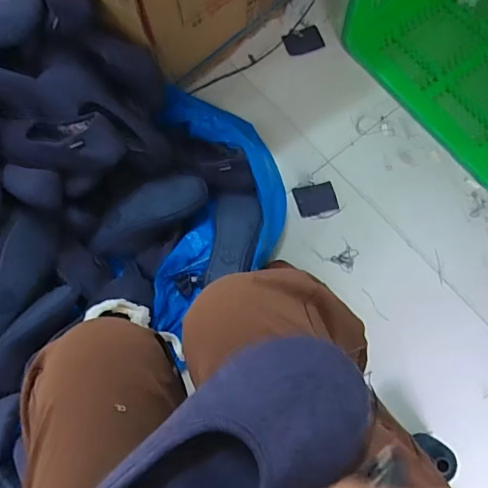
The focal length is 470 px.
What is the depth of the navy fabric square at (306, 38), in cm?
100.8
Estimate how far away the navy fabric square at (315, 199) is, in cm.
89.7
